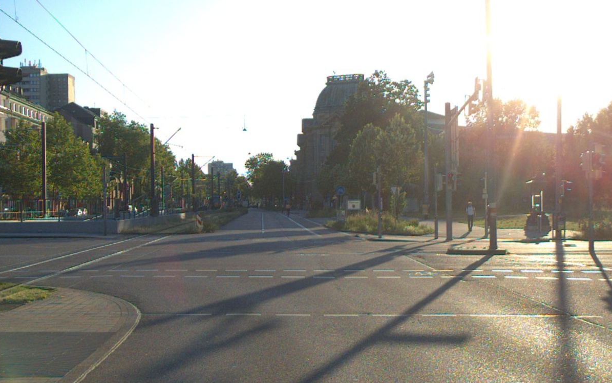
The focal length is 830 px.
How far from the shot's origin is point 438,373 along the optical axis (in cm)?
767

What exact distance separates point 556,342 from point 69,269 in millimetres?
14029

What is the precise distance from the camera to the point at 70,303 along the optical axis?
12757 millimetres

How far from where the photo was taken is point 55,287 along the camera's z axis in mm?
15697

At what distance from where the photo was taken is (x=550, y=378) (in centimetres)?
754

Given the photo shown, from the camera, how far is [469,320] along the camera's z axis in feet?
37.1

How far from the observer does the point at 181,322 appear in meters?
11.1

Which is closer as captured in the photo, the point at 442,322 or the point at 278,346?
the point at 278,346

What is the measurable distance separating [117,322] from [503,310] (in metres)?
5.71

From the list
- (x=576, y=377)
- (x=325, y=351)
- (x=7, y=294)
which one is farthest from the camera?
(x=7, y=294)

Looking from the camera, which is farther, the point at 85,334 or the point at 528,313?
the point at 528,313

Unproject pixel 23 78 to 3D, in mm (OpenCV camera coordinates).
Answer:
(-2994, -1139, 8723)

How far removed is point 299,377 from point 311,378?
0.37 ft

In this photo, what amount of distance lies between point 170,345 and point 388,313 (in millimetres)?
3758

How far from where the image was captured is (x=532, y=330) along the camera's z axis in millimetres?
10367

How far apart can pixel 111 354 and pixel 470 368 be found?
3.63 metres

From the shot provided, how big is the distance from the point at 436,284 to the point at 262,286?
339cm

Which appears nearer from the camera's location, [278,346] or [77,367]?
[77,367]

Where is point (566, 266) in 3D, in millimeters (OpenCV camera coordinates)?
(6557, 1800, 20904)

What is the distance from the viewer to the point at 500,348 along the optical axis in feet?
29.8

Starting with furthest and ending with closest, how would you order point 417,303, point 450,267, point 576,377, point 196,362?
point 450,267 > point 417,303 > point 196,362 > point 576,377

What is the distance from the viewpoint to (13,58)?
28.8 feet

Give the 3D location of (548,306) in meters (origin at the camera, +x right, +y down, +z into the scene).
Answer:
(3.78, 1.71, 12.97)
